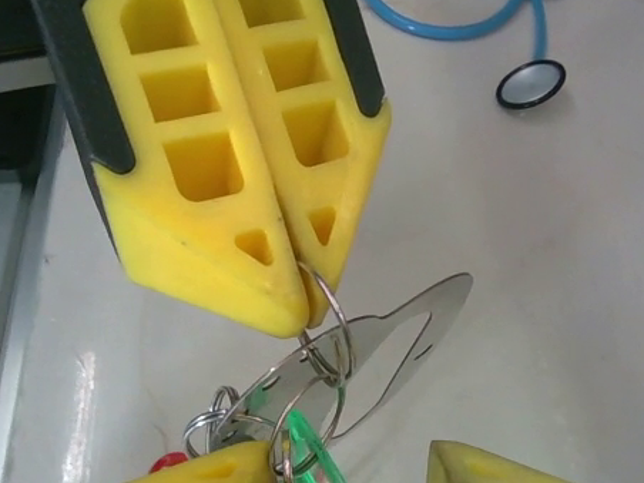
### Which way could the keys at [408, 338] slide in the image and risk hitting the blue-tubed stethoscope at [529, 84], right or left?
Right

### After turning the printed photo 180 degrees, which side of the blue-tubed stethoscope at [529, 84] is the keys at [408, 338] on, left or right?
Right

